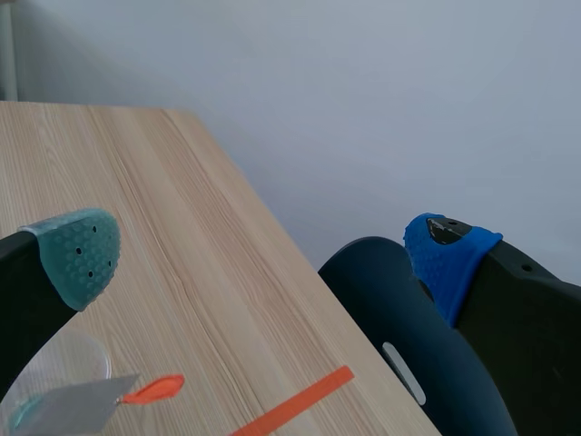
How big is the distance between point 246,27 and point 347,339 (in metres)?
0.783

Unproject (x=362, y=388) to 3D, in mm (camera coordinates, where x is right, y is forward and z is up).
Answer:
(88, 469, -229)

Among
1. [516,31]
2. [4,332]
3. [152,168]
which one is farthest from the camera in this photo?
[516,31]

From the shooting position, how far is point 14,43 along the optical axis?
3.346ft

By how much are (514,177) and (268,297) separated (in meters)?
0.849

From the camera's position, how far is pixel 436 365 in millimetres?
537

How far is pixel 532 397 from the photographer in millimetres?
73

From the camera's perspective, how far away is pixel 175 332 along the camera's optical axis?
430 mm

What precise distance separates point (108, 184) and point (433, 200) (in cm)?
89.4

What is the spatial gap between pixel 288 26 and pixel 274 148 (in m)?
0.337

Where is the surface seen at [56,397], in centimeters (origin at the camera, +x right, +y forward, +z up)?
(-21.3, 31.1, -16.1)

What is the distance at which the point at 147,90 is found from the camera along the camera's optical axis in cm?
103.6

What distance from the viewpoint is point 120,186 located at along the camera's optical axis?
1.879ft

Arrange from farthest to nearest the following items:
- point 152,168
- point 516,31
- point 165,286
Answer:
point 516,31, point 152,168, point 165,286

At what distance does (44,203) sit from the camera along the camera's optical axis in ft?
1.618

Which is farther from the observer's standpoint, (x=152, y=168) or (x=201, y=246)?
(x=152, y=168)

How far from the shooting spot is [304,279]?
576 mm

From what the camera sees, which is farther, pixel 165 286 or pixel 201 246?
pixel 201 246

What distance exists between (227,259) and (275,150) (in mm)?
598

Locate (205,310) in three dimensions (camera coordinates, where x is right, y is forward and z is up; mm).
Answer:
(-120, 469, -124)

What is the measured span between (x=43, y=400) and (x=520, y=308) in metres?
0.406

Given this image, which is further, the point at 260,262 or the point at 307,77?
the point at 307,77

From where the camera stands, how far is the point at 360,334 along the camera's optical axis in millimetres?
534
